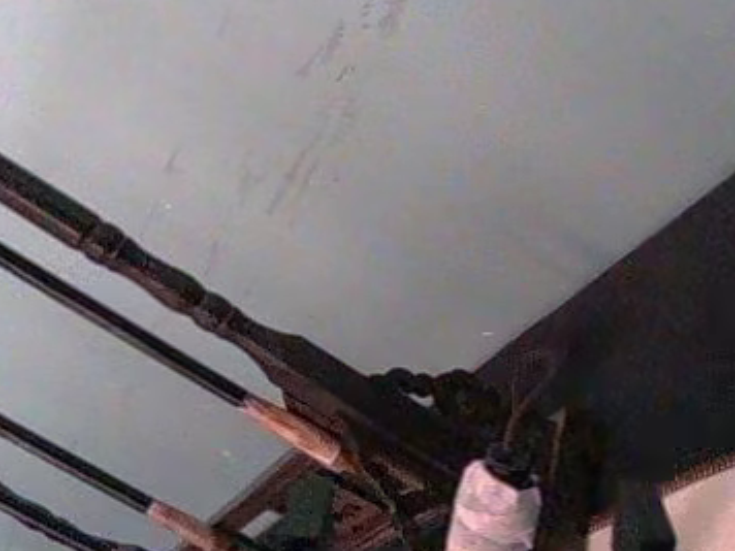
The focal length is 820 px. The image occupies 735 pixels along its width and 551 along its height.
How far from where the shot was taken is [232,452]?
26.89 inches

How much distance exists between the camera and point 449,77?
371 millimetres

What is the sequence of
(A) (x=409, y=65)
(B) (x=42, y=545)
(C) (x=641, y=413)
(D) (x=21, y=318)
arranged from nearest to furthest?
(C) (x=641, y=413) → (A) (x=409, y=65) → (D) (x=21, y=318) → (B) (x=42, y=545)

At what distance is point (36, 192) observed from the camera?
10.21 inches

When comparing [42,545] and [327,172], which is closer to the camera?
[327,172]

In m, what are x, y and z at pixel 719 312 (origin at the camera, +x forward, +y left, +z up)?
(0.304, -0.136, -0.014)

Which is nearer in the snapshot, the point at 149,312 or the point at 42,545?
the point at 149,312

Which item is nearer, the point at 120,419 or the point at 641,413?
the point at 641,413

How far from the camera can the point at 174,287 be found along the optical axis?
0.268 meters

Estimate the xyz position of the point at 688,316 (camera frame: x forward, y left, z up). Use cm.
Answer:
(32.3, -13.1, -1.7)

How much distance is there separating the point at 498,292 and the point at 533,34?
0.164 m

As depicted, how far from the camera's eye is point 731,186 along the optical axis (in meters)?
0.345

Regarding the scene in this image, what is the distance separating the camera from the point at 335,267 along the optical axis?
0.488 metres

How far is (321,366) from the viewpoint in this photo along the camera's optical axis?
0.279m

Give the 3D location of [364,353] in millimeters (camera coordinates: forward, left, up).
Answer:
(539, 1, -51)

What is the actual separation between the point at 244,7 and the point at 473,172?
135 millimetres

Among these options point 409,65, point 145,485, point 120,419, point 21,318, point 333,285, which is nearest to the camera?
point 409,65

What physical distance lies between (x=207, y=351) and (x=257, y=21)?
275 millimetres

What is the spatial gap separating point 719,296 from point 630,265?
0.276 ft

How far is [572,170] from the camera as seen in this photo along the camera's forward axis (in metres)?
0.387

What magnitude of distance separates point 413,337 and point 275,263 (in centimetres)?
9.7

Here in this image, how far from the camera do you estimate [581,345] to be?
39.4 centimetres

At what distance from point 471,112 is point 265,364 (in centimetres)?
17.1
